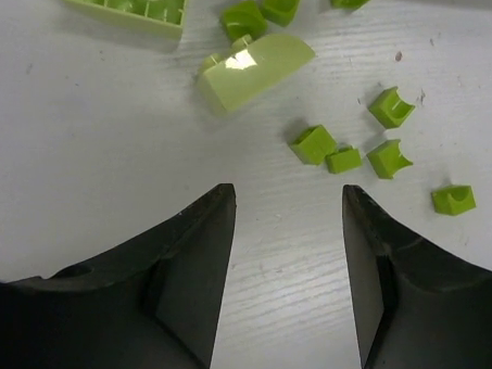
**Question:** What is the forward (approach-axis) distance from the jaw tips to the curved green lego at 235,77 in centimeters? Round it.
**Answer:** The curved green lego at 235,77: 5 cm.

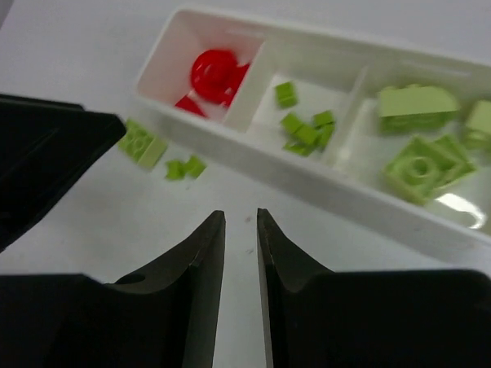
**Question:** What is the forward (approach-axis) distance from the jaw tips to the white tray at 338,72 in centimeters? Round it.
**Answer:** The white tray: 14 cm.

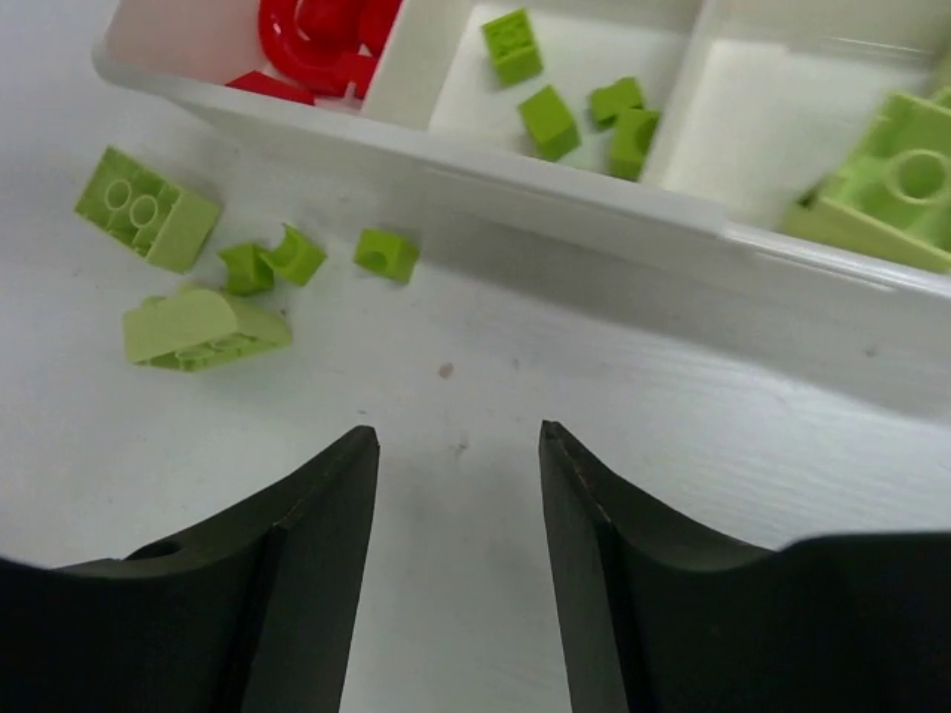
**Question:** What is the forward (approach-axis) distance from the jaw tips to the glossy lime brick at 510,37 in centimeters? Round it.
**Answer:** The glossy lime brick at 510,37: 12 cm.

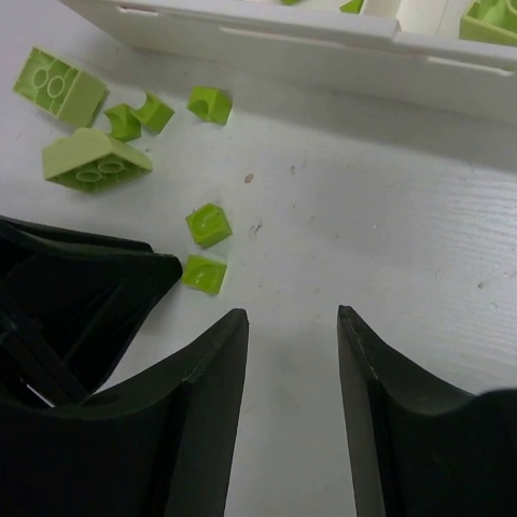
**Question:** What is the forward (approach-axis) distance from the jaw tips to the glossy lime brick at 203,275 in centimeters? Round it.
**Answer:** The glossy lime brick at 203,275: 5 cm.

